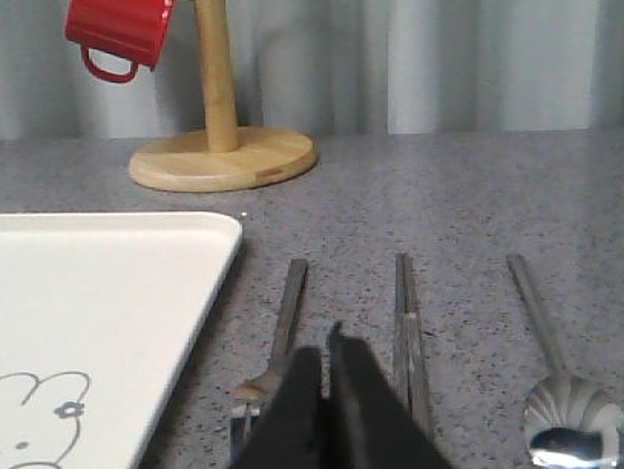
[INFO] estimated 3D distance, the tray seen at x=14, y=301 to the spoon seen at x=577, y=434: 27.9 cm
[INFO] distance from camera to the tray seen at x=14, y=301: 39.6 cm
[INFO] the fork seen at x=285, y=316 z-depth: 36.9 cm
